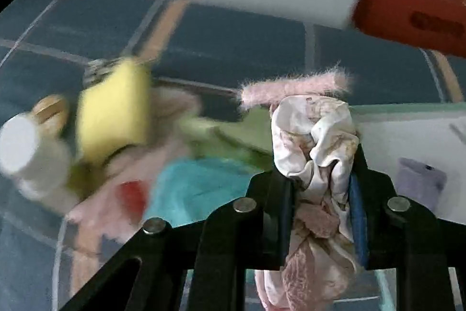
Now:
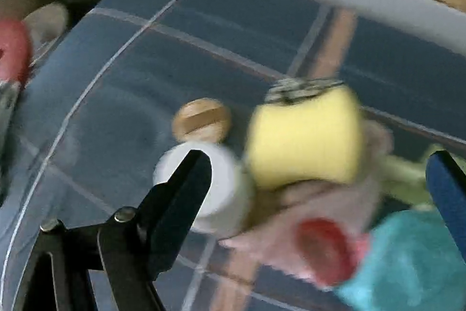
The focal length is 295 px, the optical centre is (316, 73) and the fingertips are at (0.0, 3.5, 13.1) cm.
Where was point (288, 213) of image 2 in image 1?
[112, 182]
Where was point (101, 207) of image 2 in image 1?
out of view
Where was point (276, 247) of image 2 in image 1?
[106, 215]
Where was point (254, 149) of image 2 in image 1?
[79, 129]
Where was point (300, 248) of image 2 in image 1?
[127, 215]
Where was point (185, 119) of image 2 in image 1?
[35, 115]
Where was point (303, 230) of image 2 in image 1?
[125, 196]
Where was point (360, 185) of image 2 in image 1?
[163, 146]
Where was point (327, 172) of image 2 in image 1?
[124, 136]
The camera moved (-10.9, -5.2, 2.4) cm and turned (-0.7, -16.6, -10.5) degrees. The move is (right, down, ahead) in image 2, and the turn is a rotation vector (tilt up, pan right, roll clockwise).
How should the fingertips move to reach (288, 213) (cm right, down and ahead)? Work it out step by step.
Same point in image 1: (112, 182)
Lens distortion: too large to triangulate
Estimated depth ≈ 22.8 cm
Right of the camera ≈ -2.3 cm
Down from the camera ≈ 11.8 cm
From the fingertips = (right, down, depth) − fingertips = (-2.3, 11.8, 22.8) − (0.0, 3.5, 13.1) = (-2.3, 8.3, 9.7) cm
Between the fingers? no
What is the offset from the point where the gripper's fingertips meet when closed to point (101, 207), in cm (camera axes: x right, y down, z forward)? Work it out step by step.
Same point in image 1: out of view, so can't triangulate
Estimated depth ≈ 20.7 cm
Right of the camera ≈ -20.7 cm
Down from the camera ≈ 12.9 cm
From the fingertips = (right, down, depth) − fingertips = (-20.7, 12.9, 20.7) − (0.0, 3.5, 13.1) = (-20.7, 9.4, 7.6) cm
Between the fingers? no
